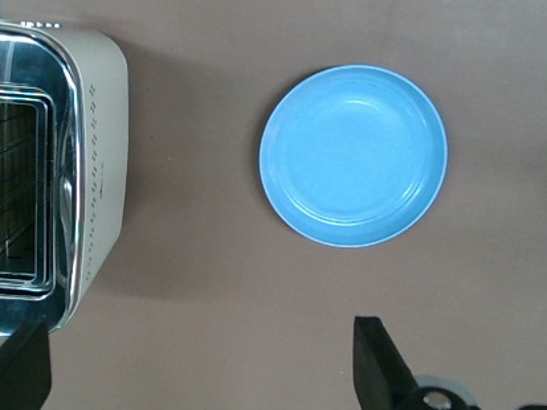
- Sorting detections by x descending, would the toaster come after or before an object sitting exactly at the image centre?
= after
- Turn this picture through a full turn: is the toaster then on the left or right of it?
= left
